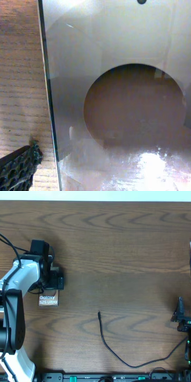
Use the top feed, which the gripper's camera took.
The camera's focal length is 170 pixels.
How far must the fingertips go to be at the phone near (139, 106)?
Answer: 3.6 cm
